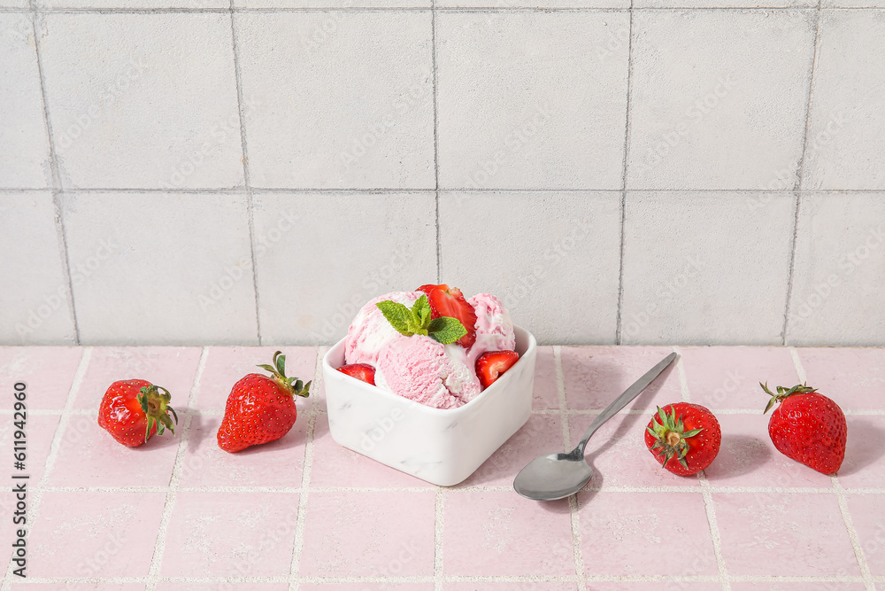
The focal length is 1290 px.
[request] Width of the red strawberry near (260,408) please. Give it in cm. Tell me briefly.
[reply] Best guess: 3.8 cm.
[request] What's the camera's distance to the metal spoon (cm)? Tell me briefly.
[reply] Close to 68.7 cm.
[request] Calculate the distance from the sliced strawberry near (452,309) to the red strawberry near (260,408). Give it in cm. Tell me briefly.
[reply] roughly 11.5 cm
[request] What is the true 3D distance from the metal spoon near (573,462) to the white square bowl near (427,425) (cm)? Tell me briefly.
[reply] Estimated: 8.7 cm.
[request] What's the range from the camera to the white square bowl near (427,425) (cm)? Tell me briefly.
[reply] Looks like 65.4 cm.
